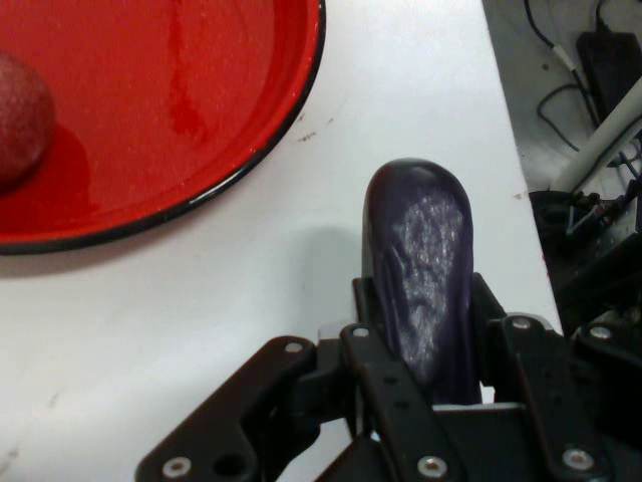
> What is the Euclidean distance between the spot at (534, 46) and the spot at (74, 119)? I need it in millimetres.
1019 mm
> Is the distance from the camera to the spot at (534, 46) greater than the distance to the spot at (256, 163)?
yep
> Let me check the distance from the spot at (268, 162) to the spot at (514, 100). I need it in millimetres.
871 mm
